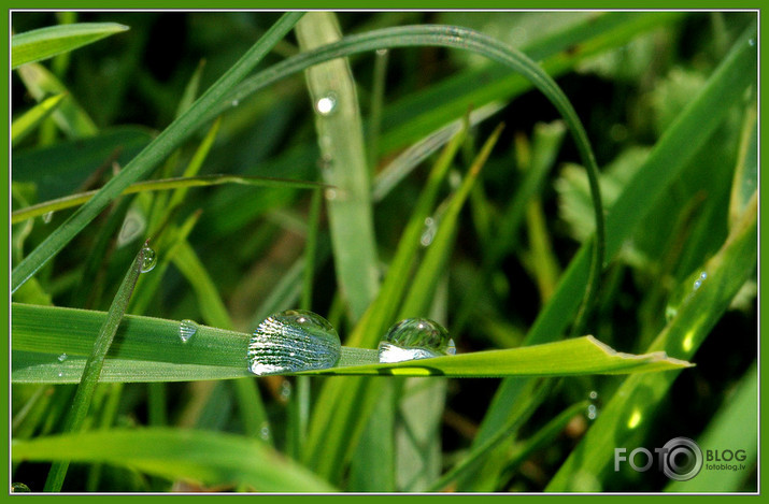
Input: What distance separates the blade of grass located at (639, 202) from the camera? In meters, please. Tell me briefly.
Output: Roughly 0.060 metres from the viewpoint.
